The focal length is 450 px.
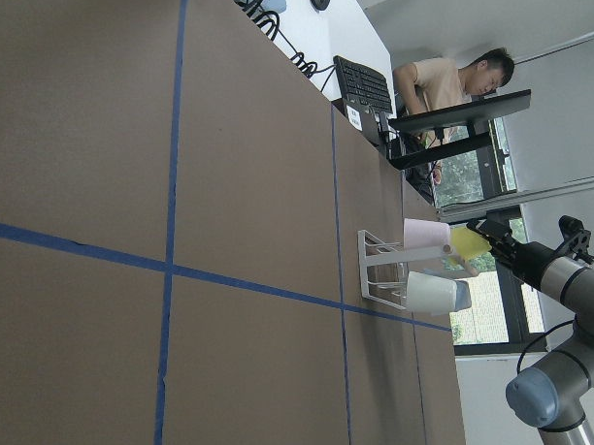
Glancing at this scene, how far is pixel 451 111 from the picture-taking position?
1037 mm

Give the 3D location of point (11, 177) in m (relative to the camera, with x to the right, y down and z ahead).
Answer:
(-0.206, -0.032, 0.326)

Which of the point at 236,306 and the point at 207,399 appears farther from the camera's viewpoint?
the point at 236,306

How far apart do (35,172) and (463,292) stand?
29.73 inches

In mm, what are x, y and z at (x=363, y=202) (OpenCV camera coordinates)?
(139, -43, 943)

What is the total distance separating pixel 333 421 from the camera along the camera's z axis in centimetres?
66.4

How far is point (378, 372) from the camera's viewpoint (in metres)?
0.841

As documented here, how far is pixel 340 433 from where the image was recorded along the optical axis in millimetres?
674

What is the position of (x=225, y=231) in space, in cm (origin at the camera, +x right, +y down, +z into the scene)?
(-8.3, 1.0, 52.7)

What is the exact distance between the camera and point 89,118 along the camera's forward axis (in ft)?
1.293

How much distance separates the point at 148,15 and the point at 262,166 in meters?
0.231

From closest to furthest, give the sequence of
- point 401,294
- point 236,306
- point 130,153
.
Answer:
1. point 130,153
2. point 236,306
3. point 401,294

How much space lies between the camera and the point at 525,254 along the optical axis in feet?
2.540

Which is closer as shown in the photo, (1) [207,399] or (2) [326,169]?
(1) [207,399]

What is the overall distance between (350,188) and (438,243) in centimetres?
19.8

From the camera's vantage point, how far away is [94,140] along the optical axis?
15.55 inches

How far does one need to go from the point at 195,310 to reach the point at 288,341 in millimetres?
181

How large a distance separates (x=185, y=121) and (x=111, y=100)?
0.097m

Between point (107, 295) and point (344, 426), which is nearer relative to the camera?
point (107, 295)

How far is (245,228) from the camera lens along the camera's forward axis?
1.846 feet

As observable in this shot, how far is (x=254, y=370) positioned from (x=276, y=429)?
8.1cm

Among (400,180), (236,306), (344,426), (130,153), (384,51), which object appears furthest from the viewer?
(384,51)

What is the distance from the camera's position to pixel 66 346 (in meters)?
0.338
